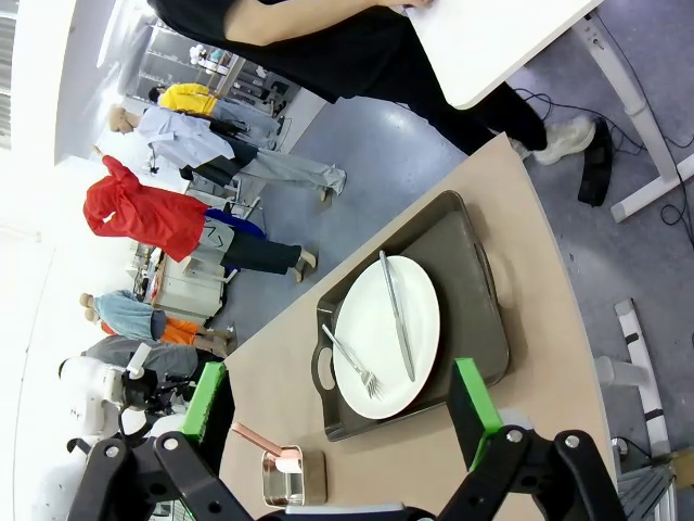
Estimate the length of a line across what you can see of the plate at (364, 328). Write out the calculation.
Physical size: about 25.4 cm
Opposite edges: (378, 418), (395, 256)
Size in pixels = sqrt((395 - 378)^2 + (418 - 256)^2) = 163 px
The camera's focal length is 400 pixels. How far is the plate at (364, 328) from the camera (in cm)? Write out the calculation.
Distance = focal length * physical size / size in pixels = 400 * 25.4 / 163 = 62.3 cm
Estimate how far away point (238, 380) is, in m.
1.15
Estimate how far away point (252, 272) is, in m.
3.92
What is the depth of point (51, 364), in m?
3.77
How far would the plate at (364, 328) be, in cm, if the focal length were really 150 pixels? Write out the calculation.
Distance = focal length * physical size / size in pixels = 150 * 25.4 / 163 = 23.4 cm
